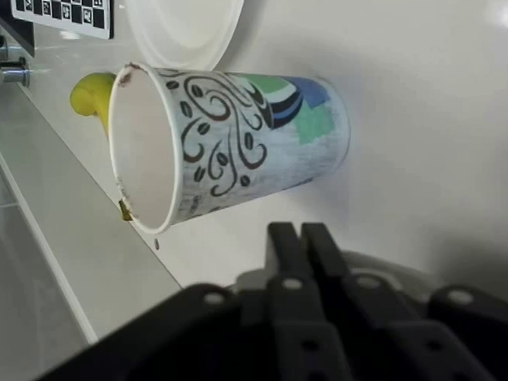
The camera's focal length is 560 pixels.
Question: Let me know the length of the paper cup near x=222, y=136. I need it in millimeters.
Answer: 126

Question: Find the distance between the paper cup near x=222, y=136 and the camera. I need it in millimeters.
Answer: 254

Question: I'm wondering whether the paper cup near x=222, y=136 is less wide than 30 mm.
Answer: Nope.

